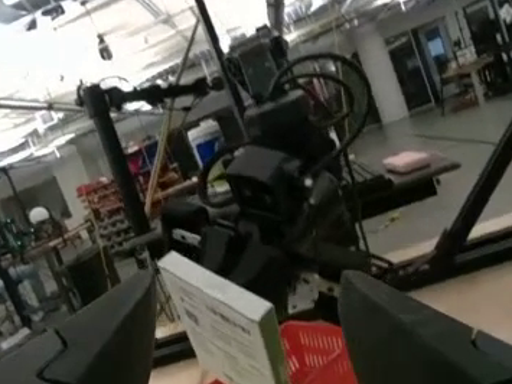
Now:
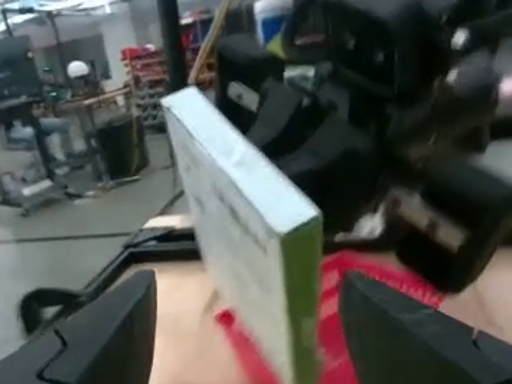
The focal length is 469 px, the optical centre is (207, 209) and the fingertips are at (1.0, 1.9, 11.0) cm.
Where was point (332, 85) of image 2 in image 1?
[244, 221]
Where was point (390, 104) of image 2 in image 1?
[283, 225]
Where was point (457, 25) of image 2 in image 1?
[305, 173]
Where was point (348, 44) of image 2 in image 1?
[246, 193]
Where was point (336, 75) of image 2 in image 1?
[245, 214]
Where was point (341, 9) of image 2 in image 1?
[238, 177]
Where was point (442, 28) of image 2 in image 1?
[297, 178]
